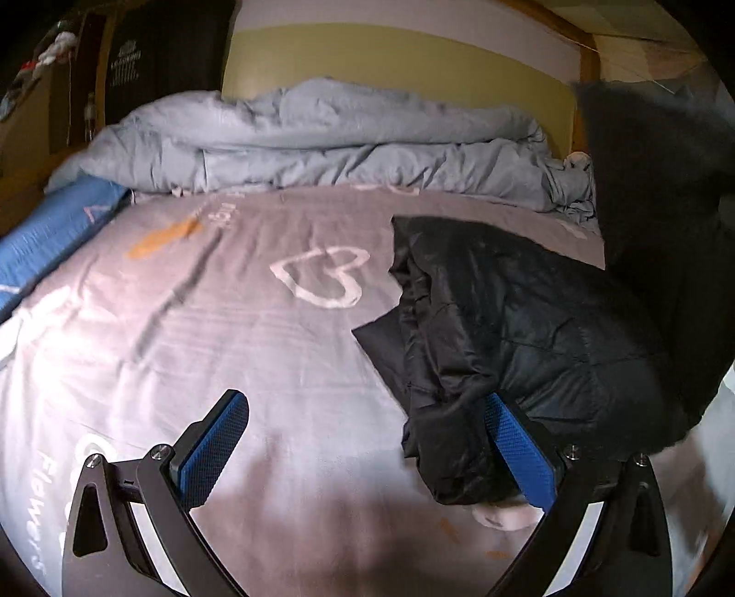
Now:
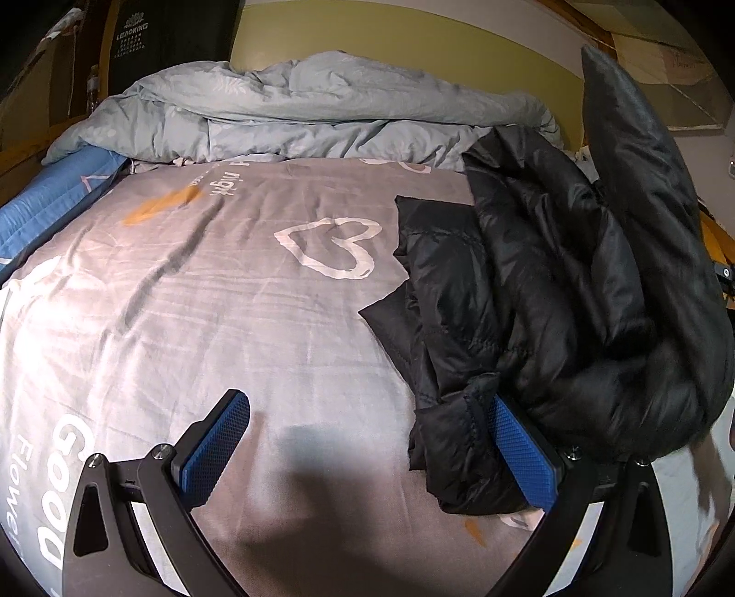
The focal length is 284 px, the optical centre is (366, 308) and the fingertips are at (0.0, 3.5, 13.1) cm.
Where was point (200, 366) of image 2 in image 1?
[207, 390]
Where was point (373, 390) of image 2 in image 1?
[358, 408]
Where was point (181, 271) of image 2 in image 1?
[186, 305]
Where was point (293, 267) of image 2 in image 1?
[287, 299]
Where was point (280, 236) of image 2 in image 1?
[275, 268]
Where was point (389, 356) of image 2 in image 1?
[378, 372]
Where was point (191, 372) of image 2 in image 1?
[200, 395]
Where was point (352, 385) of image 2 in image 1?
[340, 404]
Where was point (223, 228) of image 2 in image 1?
[222, 261]
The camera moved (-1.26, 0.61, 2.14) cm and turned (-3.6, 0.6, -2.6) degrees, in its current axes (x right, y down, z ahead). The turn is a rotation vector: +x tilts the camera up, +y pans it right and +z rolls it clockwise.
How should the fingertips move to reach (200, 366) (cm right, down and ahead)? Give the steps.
Match in image 1: (207, 390)
Lens distortion: too large to triangulate
Depth ≈ 14.0 cm
Right of the camera ≈ -9.6 cm
Down from the camera ≈ 3.3 cm
From the fingertips = (right, down, depth) − fingertips = (-9.6, 3.3, 14.0) − (0.0, 3.5, 13.1) = (-9.6, -0.2, 0.9) cm
Would the fingertips close on that exact spot? no
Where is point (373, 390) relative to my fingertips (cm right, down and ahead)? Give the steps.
Match in image 1: (358, 408)
Lens distortion: small
Corrected for the turn = (358, 408) rotated by (3.6, -0.6, 2.6) degrees = (351, 388)
Parallax in x = 351 − 373 = -22 px
Pixels from centre = 351 − 366 = -15 px
Depth = (focal length × move right − pixels from centre × move ahead) / parallax = (284 × (-1.26) − (-15) × 2.14) / (-22) = (-357.84 − (-32.1)) / (-22) = -325.74 / (-22) = 14.8 cm
Right of the camera = (x − centre x) × depth / focal length = (373 − 366) × 14.8 / 284 = 0.4 cm
Down from the camera = (y − centre y) × depth / focal length = (390 − 308) × 14.8 / 284 = 4.3 cm
From the fingertips = (right, down, depth) − fingertips = (0.4, 4.3, 14.8) − (0.0, 3.5, 13.1) = (0.4, 0.8, 1.7) cm
Would the fingertips close on that exact spot? maybe
